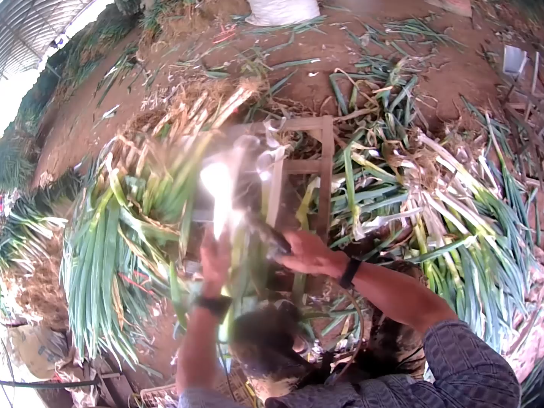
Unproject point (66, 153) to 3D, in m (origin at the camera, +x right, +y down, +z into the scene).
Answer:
(-2.229, -0.503, 1.752)

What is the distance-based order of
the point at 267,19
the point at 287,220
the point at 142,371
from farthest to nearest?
1. the point at 267,19
2. the point at 142,371
3. the point at 287,220

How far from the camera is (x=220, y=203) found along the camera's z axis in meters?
0.470

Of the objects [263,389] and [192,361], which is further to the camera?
[263,389]

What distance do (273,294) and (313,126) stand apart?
60.0cm

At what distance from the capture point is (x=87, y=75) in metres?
2.291

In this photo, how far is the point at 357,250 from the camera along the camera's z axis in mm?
834

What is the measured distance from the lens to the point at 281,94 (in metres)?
1.175

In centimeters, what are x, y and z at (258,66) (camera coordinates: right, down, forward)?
(-7.3, -86.9, 129.3)

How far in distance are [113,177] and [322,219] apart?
658 mm

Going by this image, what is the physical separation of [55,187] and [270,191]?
6.667 feet

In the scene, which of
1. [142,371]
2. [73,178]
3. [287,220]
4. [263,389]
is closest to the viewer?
[263,389]

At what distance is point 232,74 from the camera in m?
1.356

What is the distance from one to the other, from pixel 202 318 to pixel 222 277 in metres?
0.096

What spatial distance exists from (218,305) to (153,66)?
7.271ft

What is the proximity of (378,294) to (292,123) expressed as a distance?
1.842ft

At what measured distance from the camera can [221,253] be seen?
46.5cm

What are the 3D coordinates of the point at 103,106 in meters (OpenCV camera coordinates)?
(-1.781, -1.013, 1.834)

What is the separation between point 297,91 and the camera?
114.6 cm

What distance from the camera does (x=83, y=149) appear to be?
5.465 ft

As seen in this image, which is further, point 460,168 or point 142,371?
point 142,371

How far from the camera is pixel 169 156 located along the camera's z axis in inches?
28.20

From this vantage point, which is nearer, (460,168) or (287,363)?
(287,363)
